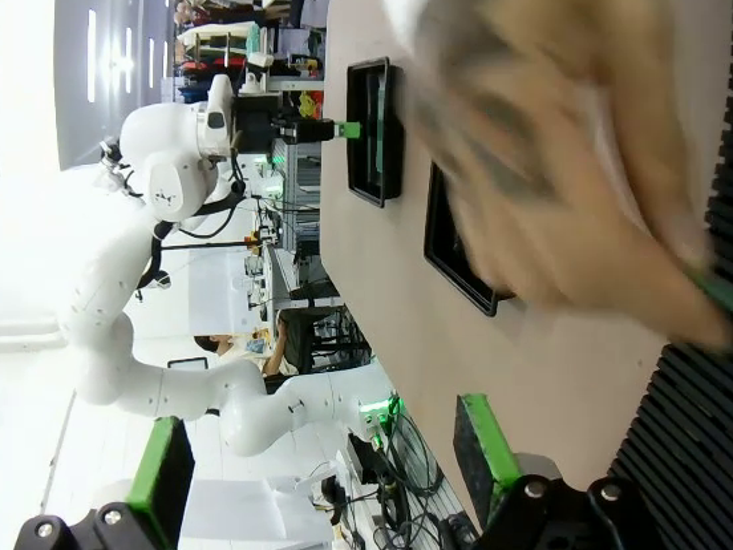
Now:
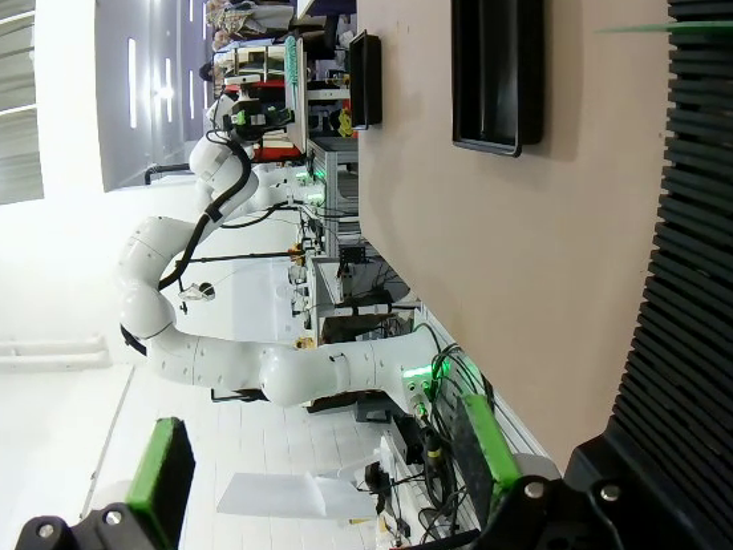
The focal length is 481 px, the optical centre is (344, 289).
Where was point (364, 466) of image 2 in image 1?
[320, 480]
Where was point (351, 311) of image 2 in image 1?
[307, 303]
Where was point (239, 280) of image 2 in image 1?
[195, 271]
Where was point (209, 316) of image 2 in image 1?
[164, 306]
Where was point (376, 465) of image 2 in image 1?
[332, 479]
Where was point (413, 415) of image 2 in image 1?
[370, 443]
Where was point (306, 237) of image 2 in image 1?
[263, 225]
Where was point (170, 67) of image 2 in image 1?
[131, 37]
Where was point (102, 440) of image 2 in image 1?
[60, 424]
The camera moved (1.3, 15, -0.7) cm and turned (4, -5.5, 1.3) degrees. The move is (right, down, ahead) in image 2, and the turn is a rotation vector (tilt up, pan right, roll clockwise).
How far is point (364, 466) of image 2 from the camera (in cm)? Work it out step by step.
Match in image 1: (320, 480)
Lens distortion: too large to triangulate
Estimated depth ≈ 130.4 cm
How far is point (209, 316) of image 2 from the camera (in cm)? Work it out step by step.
Match in image 1: (164, 306)
Lens distortion: too large to triangulate
Estimated depth ≈ 298.4 cm
